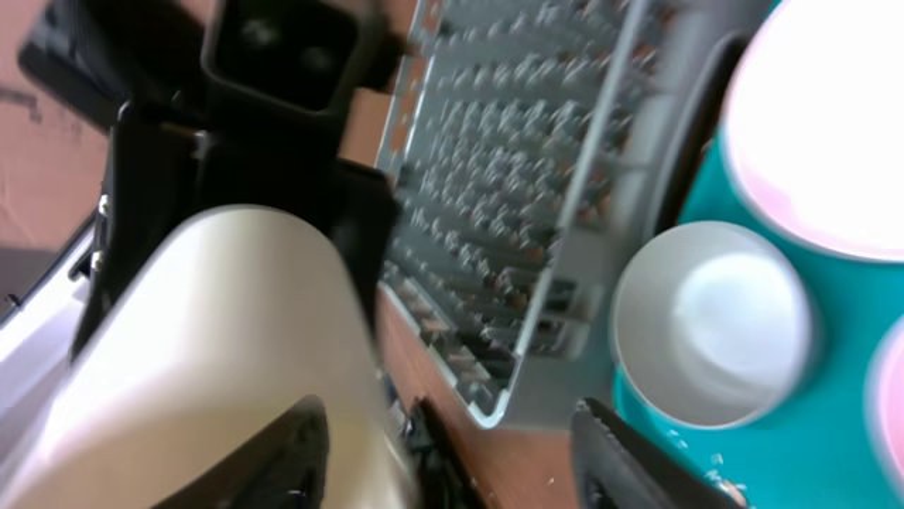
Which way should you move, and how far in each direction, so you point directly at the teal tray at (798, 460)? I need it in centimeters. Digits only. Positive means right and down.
[+19.0, +13.4]

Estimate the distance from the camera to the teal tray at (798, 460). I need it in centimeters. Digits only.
24.7

